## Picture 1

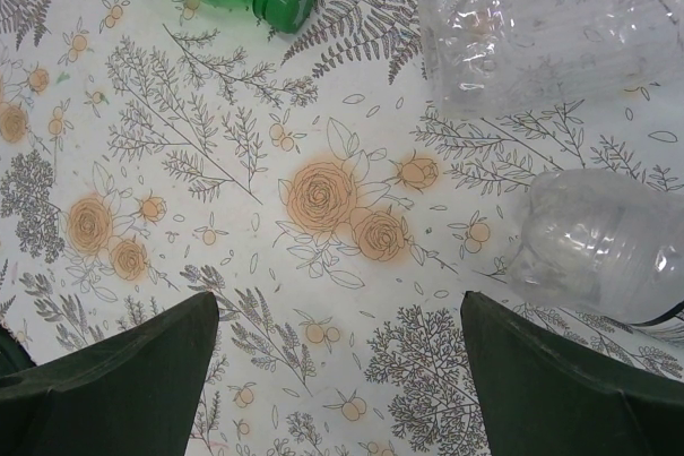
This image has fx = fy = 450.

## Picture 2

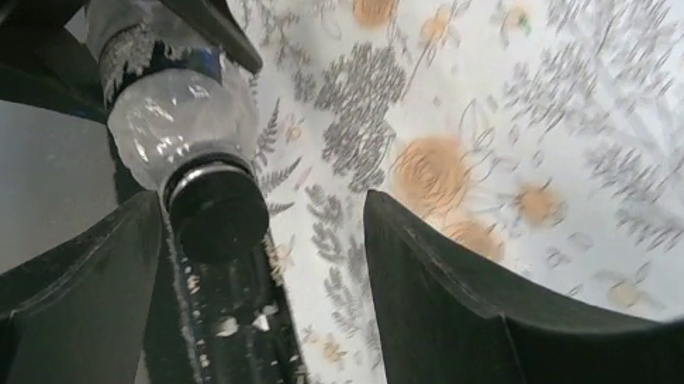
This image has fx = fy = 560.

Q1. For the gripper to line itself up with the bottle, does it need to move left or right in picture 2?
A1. Left

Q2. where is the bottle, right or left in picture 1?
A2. Right

